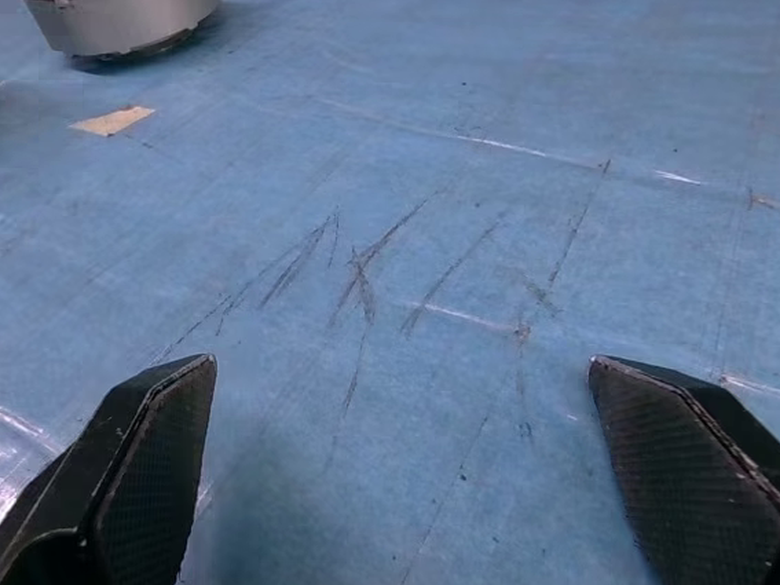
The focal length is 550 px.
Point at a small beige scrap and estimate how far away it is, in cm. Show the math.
Position in the image: (106, 125)
Edge pixels: (86, 131), (153, 110)
Apparent span = sqrt((153 - 86)^2 + (131 - 110)^2) = 70 px
Physical span: about 2.8 cm
Depth = focal length * physical span / apparent span = 550 * 2.8 / 70 = 22.0 cm
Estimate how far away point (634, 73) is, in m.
0.196
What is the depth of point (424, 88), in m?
0.207
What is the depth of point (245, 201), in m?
0.172
